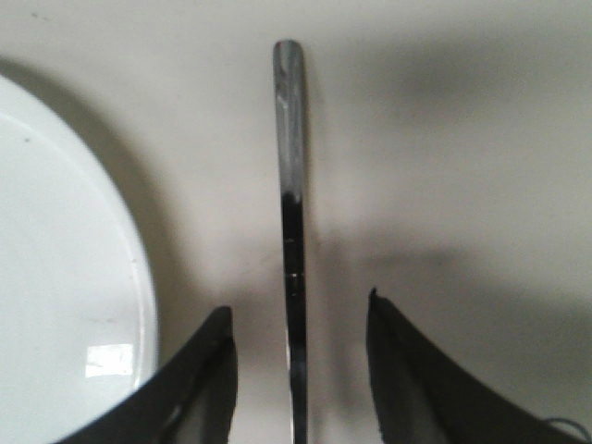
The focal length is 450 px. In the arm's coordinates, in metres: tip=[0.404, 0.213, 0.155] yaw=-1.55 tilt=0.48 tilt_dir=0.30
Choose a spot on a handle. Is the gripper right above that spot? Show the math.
Handle: pixel (291, 213)
Spot straight below the gripper: (317, 320)
Gap right in the image ~ -0.007 m
Gap up in the image ~ 0.034 m
Image right, in the arm's axes = (cos(yaw), sin(yaw)) = (cos(-1.55), sin(-1.55)) = (0.021, -1.000)
Image up, in the arm's axes = (-sin(yaw), cos(yaw)) = (1.000, 0.021)
Move = gap right * image right + gap up * image up = -0.007 * (0.021, -1.000) + 0.034 * (1.000, 0.021) = (0.034, 0.008) m
Target = tip + move = (0.404, 0.213) + (0.034, 0.008) = (0.438, 0.221) m
Distance to move = sqrt(0.034**2 + 0.008**2) = 0.035 m
Lined up (within 0.02 m)? 0.035 >= 0.02, so no
